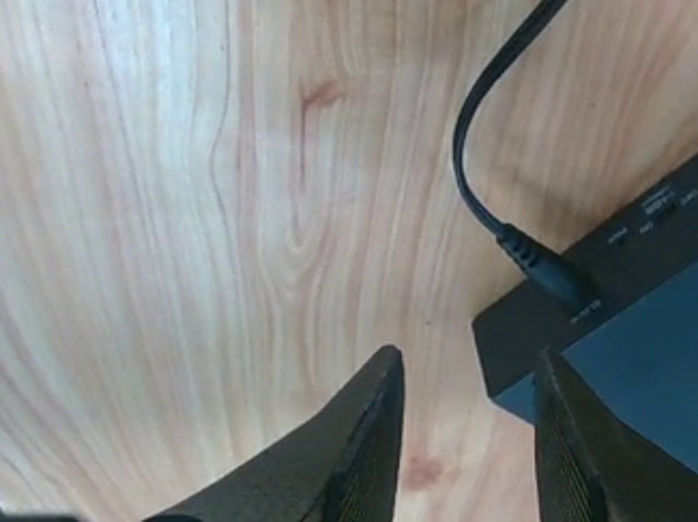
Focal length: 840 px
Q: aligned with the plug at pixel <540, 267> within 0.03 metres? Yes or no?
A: yes
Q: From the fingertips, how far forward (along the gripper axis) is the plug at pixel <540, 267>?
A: About 0.030 metres, forward only.
